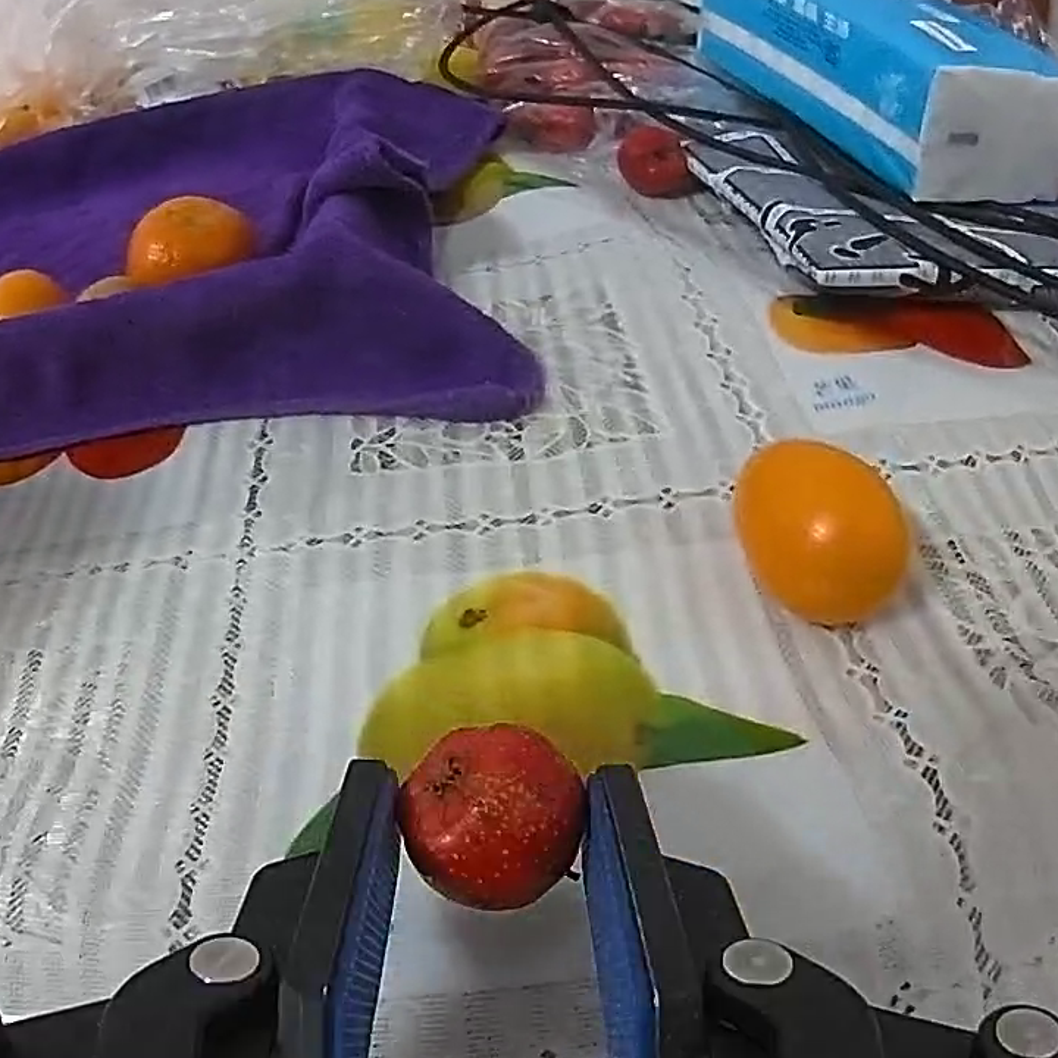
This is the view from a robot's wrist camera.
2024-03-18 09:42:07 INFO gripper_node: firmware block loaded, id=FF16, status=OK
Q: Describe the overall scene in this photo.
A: A black gripper with blue inner pads is at work over a table with a white, lace-patterned cloth printed with fruit pictures. Round orange and red items sit around the table, some of them on a purple cloth to the left. At the back are clear plastic bags, black cables and a blue and white pack.
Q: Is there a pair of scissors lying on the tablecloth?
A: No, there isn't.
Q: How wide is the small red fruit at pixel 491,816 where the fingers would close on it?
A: 23mm
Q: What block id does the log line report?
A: FF16
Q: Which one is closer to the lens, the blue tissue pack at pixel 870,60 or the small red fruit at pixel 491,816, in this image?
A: the small red fruit
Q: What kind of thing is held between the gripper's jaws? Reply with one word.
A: Fruit
